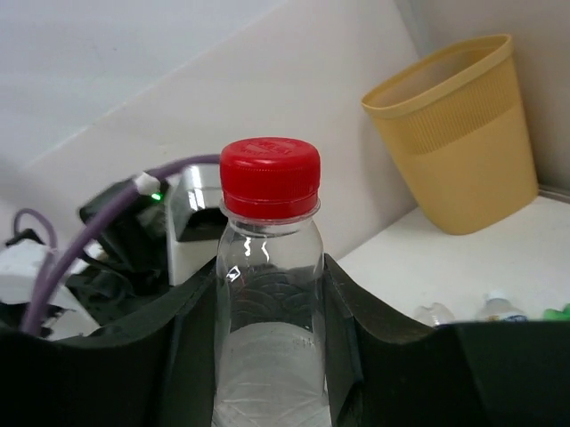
Question: Could you estimate how much farther the surface at [399, 126] is from the camera than the surface at [201, 220], in cm?
Answer: 42.5 centimetres

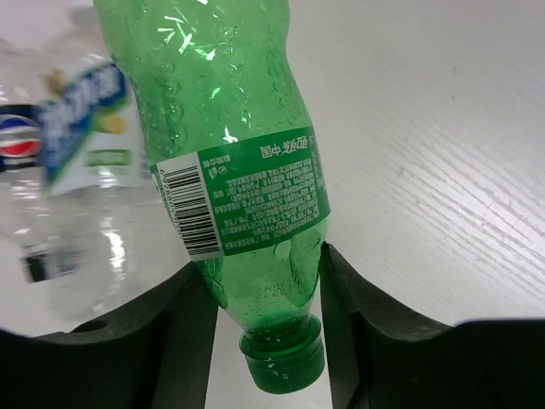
Question: Could you estimate how much farther the surface at [481, 94] is from the camera than the surface at [124, 61], in cm?
Answer: 10.1 centimetres

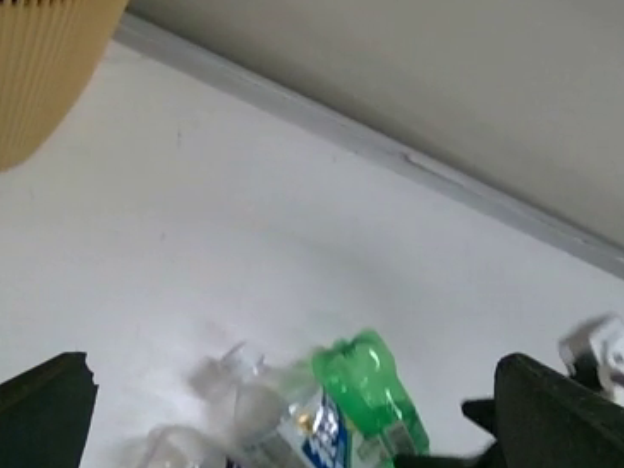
Question: Could you estimate how much farther the surface at [406, 366] is from the camera than the surface at [64, 33], in cm?
Answer: 22.3 centimetres

